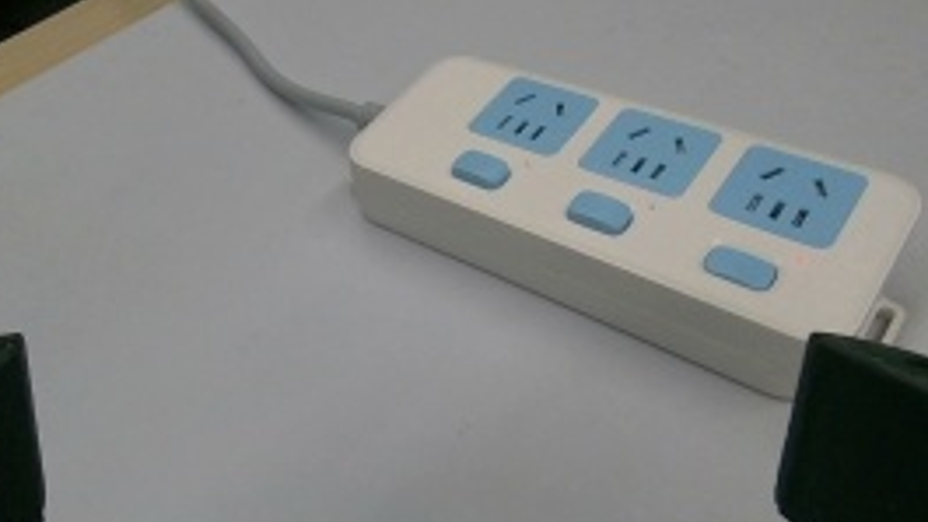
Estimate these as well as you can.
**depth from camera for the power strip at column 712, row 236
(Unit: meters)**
0.217 meters

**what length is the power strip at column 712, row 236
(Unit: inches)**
6.5 inches

